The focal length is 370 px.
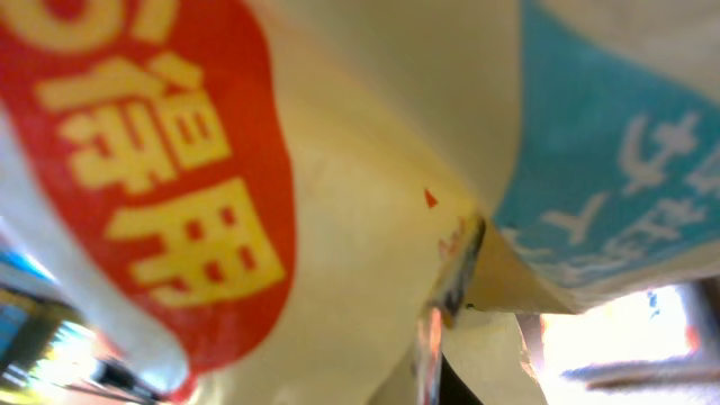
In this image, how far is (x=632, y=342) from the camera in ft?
0.580

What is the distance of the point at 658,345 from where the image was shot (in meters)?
0.167

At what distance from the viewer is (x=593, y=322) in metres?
0.198

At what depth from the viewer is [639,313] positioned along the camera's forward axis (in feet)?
0.589

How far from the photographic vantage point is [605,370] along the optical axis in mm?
186
